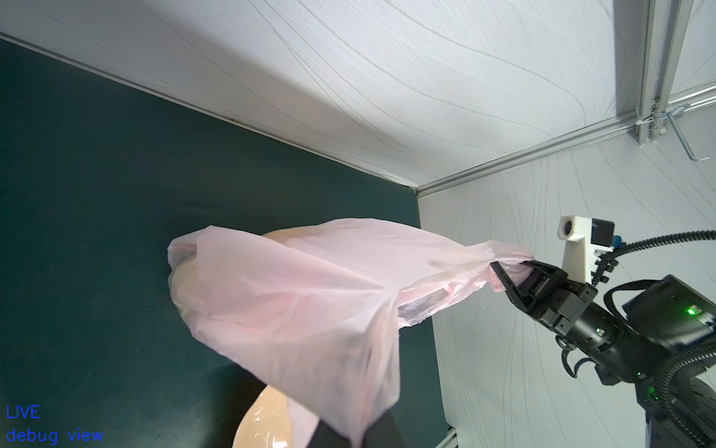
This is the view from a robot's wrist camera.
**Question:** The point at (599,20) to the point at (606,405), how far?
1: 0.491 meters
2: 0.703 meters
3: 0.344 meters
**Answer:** 2

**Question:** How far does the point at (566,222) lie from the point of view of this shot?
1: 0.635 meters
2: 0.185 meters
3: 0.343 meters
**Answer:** 3

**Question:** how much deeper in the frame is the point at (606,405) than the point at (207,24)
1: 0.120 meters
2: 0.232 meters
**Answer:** 2

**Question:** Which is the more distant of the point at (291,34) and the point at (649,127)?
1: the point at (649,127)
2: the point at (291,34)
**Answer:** 1

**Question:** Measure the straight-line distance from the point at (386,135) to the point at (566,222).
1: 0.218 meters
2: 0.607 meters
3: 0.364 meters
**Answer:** 3

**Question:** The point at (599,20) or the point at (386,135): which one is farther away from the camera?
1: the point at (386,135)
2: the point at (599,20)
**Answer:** 1

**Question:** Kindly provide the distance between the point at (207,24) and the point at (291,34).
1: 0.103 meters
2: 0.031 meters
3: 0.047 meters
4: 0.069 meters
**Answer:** 1

